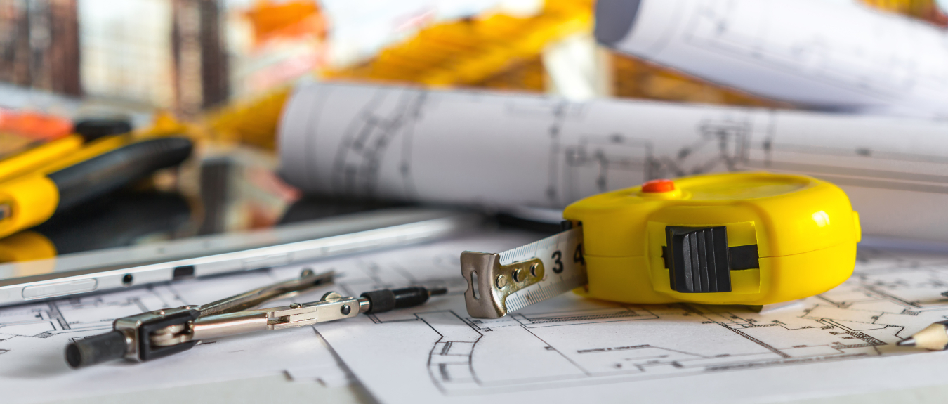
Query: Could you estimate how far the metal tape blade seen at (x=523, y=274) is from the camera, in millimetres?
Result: 232
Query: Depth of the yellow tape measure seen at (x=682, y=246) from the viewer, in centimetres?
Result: 22.1
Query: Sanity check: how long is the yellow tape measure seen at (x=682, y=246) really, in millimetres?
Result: 98
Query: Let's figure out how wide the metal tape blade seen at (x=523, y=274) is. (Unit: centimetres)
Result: 1.5
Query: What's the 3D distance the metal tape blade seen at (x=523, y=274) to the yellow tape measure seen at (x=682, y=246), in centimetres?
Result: 4.0
